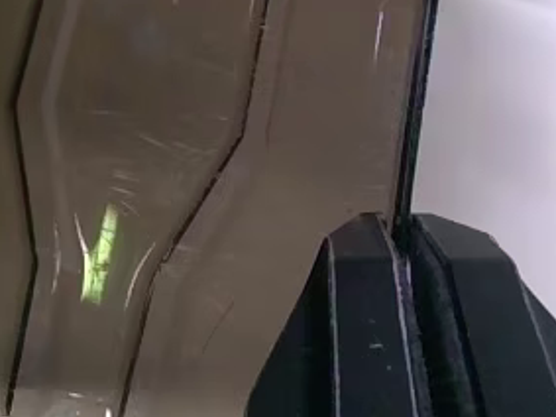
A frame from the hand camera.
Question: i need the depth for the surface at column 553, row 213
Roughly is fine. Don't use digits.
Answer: seventeen centimetres

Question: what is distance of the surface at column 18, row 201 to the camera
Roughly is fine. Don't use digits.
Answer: eleven centimetres

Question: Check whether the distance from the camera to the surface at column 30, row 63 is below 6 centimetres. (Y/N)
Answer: N

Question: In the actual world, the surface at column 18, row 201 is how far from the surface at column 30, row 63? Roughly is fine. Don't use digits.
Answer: two centimetres

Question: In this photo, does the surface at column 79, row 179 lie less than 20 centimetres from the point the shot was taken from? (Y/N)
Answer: Y

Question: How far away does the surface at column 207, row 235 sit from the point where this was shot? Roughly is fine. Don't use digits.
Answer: eleven centimetres

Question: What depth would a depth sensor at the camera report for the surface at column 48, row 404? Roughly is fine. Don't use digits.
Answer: eleven centimetres

